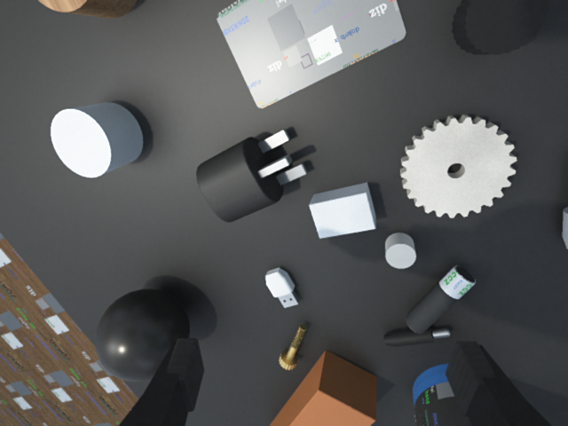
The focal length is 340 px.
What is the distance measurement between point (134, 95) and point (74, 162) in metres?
0.056

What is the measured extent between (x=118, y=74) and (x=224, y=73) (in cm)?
7.2

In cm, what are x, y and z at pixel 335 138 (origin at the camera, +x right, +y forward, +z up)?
(2.9, 19.4, 4.3)

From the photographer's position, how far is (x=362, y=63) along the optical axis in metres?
0.175

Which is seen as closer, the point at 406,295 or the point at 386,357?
the point at 406,295

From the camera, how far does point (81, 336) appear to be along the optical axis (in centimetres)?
147.3

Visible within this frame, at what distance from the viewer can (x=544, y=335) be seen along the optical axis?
21.2cm

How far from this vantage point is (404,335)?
0.753 feet

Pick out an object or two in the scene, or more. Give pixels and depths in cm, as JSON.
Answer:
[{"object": "block", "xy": [343, 210], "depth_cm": 19.2}, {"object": "bolt", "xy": [290, 355], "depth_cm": 26.2}, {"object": "charger", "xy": [246, 177], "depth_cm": 18.0}, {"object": "USB stick", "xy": [281, 287], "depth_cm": 23.7}, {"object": "plug", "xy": [414, 337], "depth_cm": 22.6}, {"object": "cap", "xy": [400, 250], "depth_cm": 19.7}]

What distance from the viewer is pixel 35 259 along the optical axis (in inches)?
12.09

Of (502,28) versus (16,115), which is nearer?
(502,28)

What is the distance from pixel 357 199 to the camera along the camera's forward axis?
0.614 ft

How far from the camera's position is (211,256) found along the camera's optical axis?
0.831 feet

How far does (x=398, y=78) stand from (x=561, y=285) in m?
0.153

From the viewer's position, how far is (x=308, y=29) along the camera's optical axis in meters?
0.174

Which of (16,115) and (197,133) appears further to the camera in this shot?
(16,115)

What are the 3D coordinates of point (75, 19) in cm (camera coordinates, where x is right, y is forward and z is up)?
(-12.6, 20.3, 11.7)

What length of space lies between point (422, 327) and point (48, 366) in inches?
79.13
